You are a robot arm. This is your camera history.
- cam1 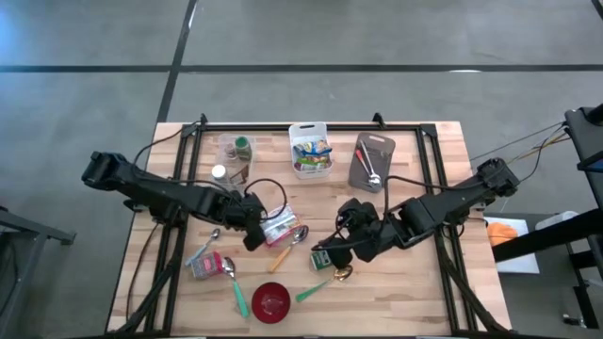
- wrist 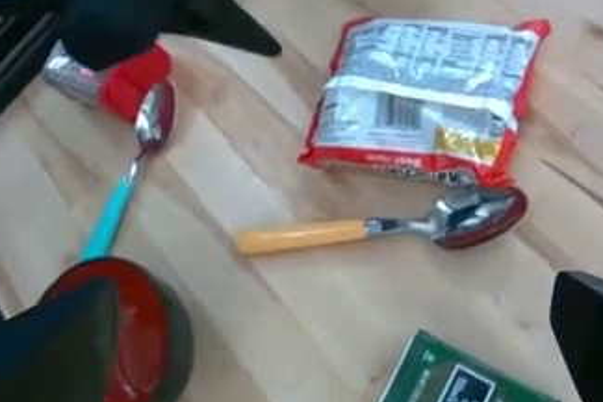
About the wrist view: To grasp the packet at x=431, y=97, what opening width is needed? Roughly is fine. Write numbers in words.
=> twelve centimetres
